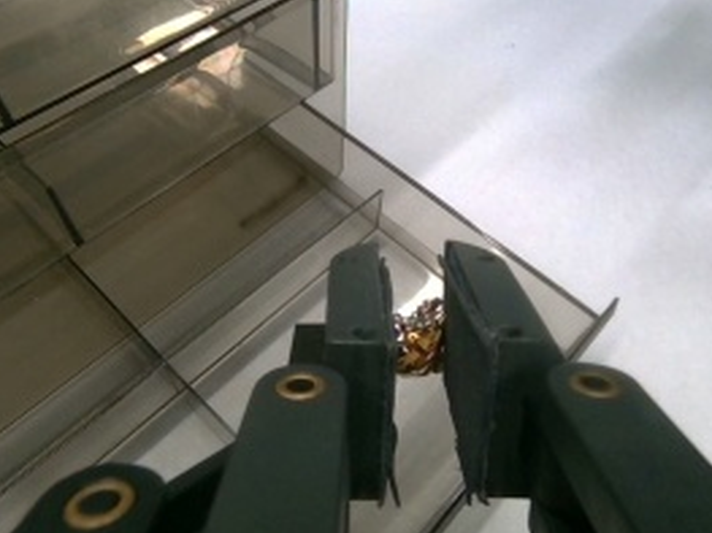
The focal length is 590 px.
Q1. Could you check if pixel [117, 412] is closer to the camera than 0.1 m? Format: JSON
A1. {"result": false}

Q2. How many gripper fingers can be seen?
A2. There are two gripper fingers.

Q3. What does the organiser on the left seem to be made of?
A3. Clear plastic or acrylic

Q4. Tell me how far into the scene the pulled-out drawer at pixel [226, 288] sits, measured from the camera. In m, please. Format: JSON
A4. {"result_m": 0.165}

Q5. Would you say pixel [1, 150] lies more than 0.13 m from where the camera is? Format: JSON
A5. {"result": false}

Q6. depth from camera for the small gold trinket at pixel [420, 339]
In m, please. Format: JSON
A6. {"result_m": 0.093}

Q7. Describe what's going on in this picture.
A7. A dark gripper is reaching over an open, see-through compartment of an organiser that rests on a white surface. A small, shiny, gold-coloured object with a crinkled look is visible between its two fingers. More see-through compartments fill the left side of the view.

